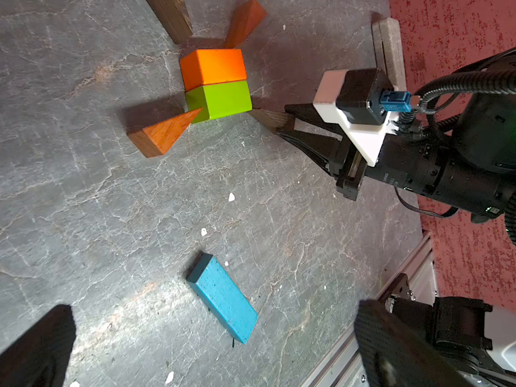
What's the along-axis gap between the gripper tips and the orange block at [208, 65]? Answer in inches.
About 8.3 in

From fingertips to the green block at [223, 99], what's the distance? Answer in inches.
About 8.1 in

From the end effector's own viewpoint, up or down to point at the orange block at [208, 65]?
Up

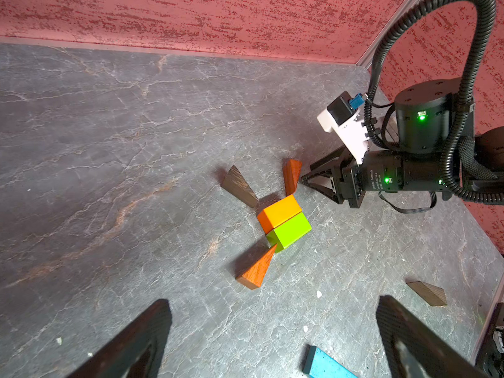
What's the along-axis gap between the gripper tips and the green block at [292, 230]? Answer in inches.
About 7.4 in

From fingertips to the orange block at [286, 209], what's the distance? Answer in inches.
About 9.0 in

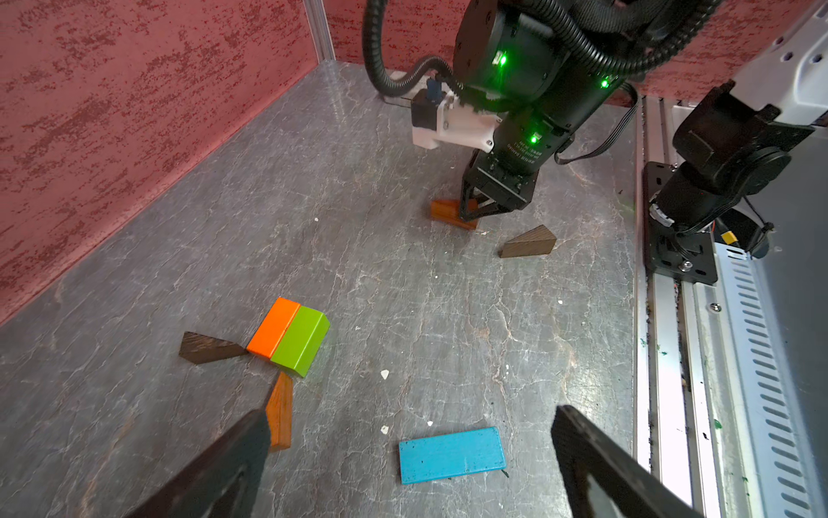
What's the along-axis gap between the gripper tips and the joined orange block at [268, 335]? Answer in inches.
About 6.9 in

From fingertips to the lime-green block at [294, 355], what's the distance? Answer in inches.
About 9.2 in

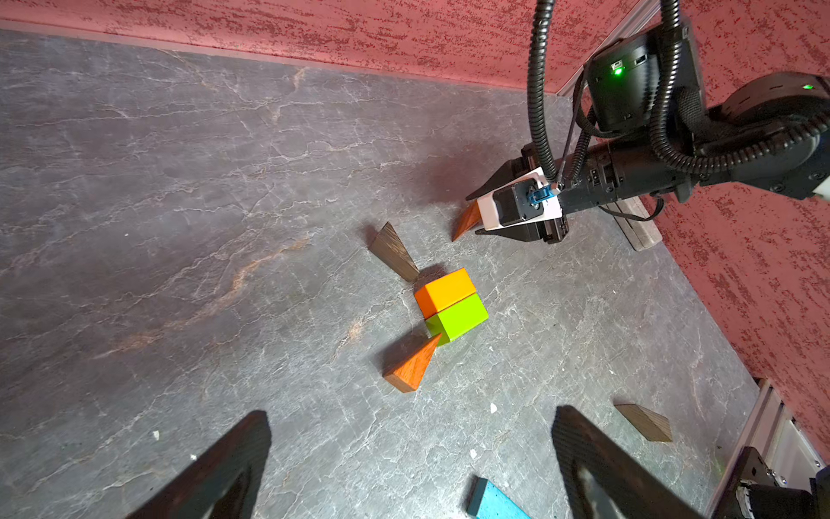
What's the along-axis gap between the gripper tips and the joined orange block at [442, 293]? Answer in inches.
About 7.9 in

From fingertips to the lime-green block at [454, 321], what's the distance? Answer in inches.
About 8.4 in

